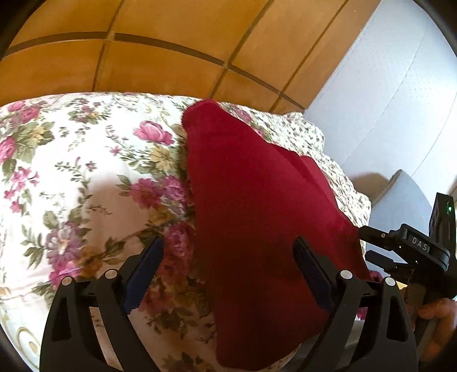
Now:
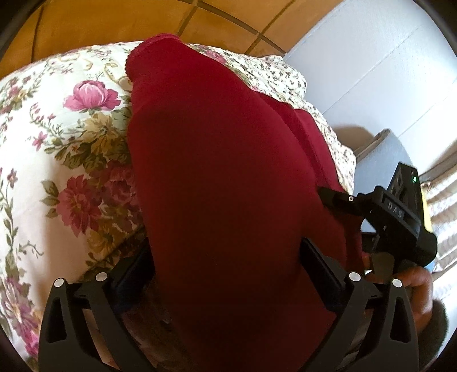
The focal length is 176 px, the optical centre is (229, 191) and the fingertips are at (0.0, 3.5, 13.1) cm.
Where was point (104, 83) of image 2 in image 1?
[161, 125]
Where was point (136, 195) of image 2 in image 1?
[187, 196]
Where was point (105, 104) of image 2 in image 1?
[163, 141]
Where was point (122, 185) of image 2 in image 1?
[177, 190]
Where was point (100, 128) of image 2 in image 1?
[162, 155]
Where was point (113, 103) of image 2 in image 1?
[169, 141]
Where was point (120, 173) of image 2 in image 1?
[176, 184]
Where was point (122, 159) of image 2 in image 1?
[177, 176]
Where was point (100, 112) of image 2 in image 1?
[161, 145]
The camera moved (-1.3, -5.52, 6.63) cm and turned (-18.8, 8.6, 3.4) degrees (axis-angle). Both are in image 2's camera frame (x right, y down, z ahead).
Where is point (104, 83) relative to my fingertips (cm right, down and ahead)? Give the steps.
In image 1: (161, 125)
Lens distortion: too large to triangulate
Depth ≈ 14.3 cm
Right of the camera ≈ -15.3 cm
Down from the camera ≈ -13.2 cm
Offset = (right, down, depth) − fingertips = (-15.3, -13.2, 14.3) − (0.0, 3.5, 13.1) = (-15.3, -16.7, 1.2) cm
If I closed now, would that point be between the fingertips? no
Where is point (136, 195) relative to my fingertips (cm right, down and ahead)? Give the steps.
In image 1: (187, 196)
Lens distortion: noticeable, but triangulation still works here
Corrected for the turn = (187, 196) rotated by (18.8, -8.6, -3.4) degrees = (154, 139)
Shift in y = 139 − 195 = -56 px
Pixels from centre = 139 − 191 = -52 px
Depth = (focal length × move down − pixels from centre × move ahead) / shift = (176 × (-5.52) − (-52) × 6.63) / (-56) = (-971.52 − (-344.76)) / (-56) = -626.76 / (-56) = 11.2 cm
Right of the camera ≈ -6.6 cm
Down from the camera ≈ 0.3 cm
Offset = (right, down, depth) − fingertips = (-6.6, 0.3, 11.2) − (0.0, 3.5, 13.1) = (-6.6, -3.2, -1.9) cm
If I closed now, would that point be between the fingertips? no
